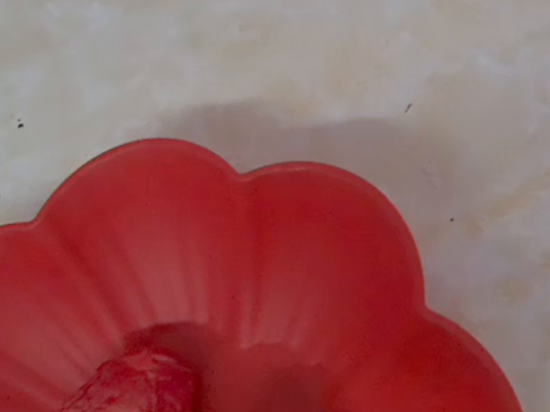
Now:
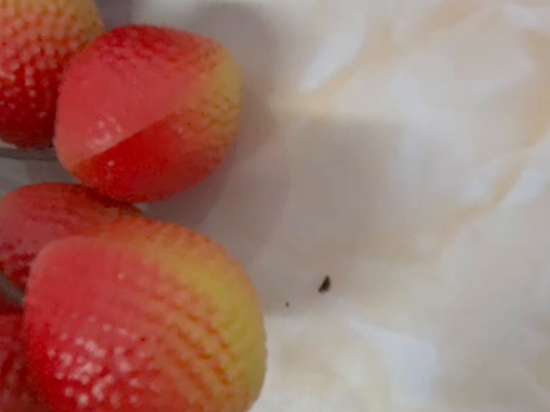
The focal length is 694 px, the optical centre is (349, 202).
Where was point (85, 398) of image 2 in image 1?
moved
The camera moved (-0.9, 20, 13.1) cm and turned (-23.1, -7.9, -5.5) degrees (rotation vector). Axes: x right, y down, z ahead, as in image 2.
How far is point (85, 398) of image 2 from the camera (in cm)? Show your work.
In image 1: it moved, so can't triangulate
Depth: about 10.1 cm
